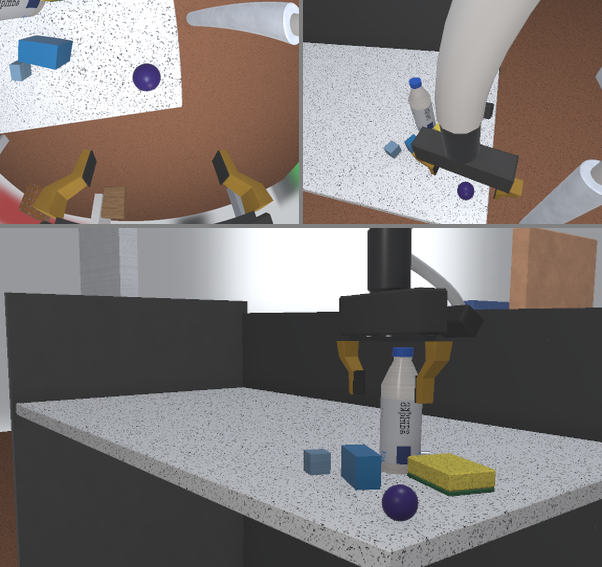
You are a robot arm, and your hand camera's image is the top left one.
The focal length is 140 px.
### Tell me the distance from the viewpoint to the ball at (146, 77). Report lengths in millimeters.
Somewhere near 172 mm.

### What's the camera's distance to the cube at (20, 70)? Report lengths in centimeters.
15.4 cm or so.

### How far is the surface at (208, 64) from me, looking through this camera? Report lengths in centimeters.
About 83.3 cm.

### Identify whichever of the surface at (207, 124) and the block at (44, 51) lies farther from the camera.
The surface at (207, 124) is more distant.

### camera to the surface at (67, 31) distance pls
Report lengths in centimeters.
Approximately 15.9 cm.

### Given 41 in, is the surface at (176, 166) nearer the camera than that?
No.

